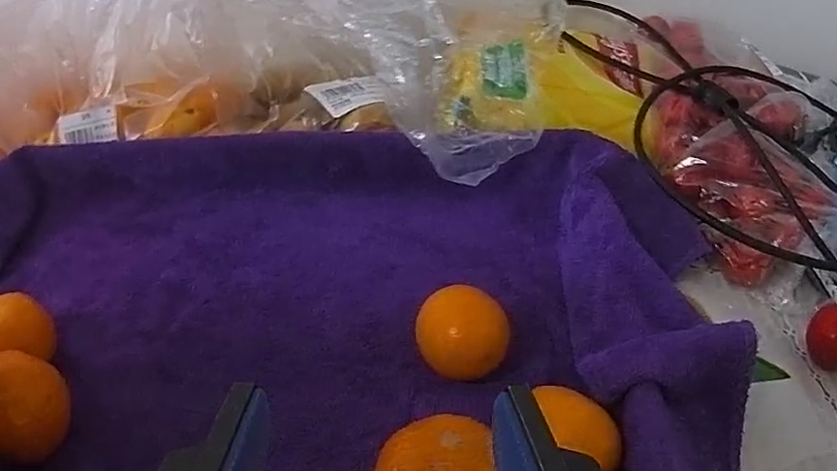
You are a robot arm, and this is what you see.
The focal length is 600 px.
Would a right-to-left scan of this photo reach the small red fruit near (x=834, y=342) before the small orange near (x=463, y=329)? -> yes
A person facing the same way as the camera: which side of the small red fruit near (x=834, y=342) is the small orange near (x=463, y=329) on for them, right or left? -> left
